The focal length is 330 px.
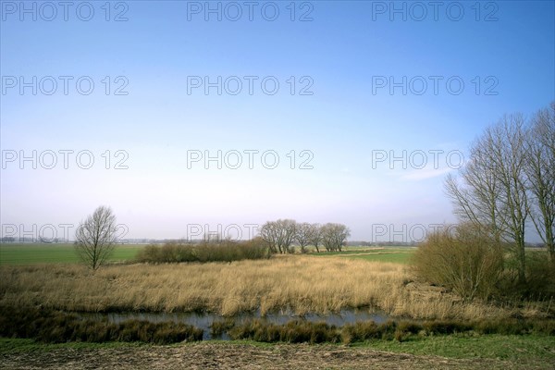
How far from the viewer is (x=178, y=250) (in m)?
45.4

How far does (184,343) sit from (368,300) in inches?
473

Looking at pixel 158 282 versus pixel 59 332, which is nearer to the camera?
pixel 59 332

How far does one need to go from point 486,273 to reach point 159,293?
17264 millimetres

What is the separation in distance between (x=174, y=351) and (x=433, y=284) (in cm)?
1859

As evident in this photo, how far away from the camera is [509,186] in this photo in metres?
19.4

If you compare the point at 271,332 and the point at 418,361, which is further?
the point at 271,332

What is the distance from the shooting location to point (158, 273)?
2892 cm

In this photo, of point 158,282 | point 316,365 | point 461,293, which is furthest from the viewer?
point 158,282

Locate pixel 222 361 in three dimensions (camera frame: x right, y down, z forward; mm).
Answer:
(-1365, 4370, 8070)

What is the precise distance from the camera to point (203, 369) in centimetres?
733

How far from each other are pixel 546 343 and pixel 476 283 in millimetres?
6494

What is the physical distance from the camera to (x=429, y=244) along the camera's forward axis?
19875 millimetres

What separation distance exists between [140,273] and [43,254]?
4279cm

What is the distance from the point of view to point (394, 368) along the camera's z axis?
7352mm

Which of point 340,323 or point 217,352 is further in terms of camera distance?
point 340,323

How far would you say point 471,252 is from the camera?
1648cm

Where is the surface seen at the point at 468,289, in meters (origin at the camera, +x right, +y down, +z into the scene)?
(9.98, 5.44, 17.00)

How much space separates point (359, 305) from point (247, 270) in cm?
1445

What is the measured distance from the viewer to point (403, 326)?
11.9m

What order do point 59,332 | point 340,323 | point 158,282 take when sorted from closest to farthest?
point 59,332 → point 340,323 → point 158,282

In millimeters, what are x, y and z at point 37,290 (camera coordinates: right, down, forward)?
(-14650, 6464, 19859)

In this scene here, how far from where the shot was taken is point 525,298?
57.7ft
